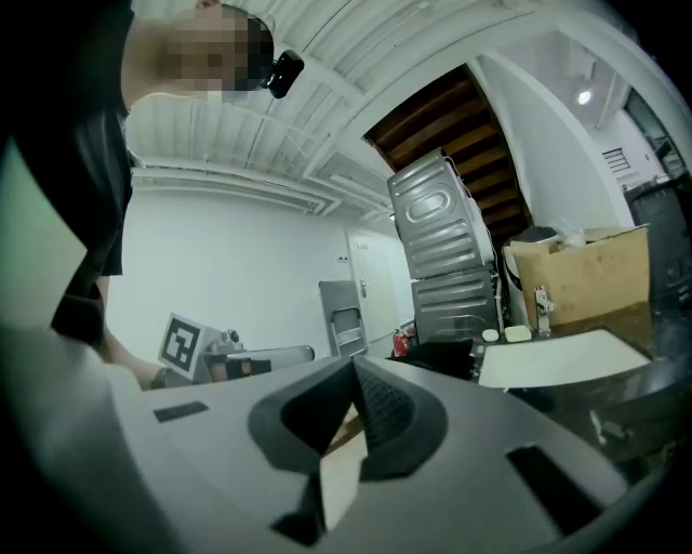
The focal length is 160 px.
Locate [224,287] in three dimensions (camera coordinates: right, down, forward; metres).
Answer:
(-1.349, 0.134, 1.474)

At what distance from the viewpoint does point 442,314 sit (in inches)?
36.52

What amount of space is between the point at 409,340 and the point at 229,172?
2.419 meters

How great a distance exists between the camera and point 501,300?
2.298 feet

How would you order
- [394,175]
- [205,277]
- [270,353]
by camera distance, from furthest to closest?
1. [205,277]
2. [394,175]
3. [270,353]

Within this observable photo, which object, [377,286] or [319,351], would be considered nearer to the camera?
[319,351]

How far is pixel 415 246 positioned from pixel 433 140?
1.314 metres

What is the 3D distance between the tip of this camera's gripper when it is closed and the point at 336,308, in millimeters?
2078

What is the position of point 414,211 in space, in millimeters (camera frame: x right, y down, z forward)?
(440, -439, 1049)

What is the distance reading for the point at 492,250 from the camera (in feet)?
2.549

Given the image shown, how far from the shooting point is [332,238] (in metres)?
2.645

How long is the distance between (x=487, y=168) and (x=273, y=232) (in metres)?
2.724

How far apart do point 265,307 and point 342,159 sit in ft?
6.815

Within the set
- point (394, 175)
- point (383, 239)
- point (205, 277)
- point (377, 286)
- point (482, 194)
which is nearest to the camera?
point (394, 175)

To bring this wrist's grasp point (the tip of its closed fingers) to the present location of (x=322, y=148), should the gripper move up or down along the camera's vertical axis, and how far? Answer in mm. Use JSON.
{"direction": "up", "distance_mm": 1324}

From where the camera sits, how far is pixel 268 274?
1839 millimetres

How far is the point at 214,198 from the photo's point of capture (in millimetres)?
1535

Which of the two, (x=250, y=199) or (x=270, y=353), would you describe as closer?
(x=270, y=353)

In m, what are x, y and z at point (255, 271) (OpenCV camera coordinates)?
(-1.117, -0.043, 1.745)

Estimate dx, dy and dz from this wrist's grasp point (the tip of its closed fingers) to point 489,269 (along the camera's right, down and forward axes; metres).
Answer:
(0.757, -0.079, 0.625)

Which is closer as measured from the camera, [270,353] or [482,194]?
[270,353]

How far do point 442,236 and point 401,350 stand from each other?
100.0cm

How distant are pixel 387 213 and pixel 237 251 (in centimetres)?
264.7

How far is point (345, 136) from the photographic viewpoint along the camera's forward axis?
1.352 meters

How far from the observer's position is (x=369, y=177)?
230.3cm

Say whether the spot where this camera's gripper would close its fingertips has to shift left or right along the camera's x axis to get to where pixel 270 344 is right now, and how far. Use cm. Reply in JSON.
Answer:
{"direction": "left", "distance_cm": 90.0}

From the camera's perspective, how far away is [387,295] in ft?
10.612
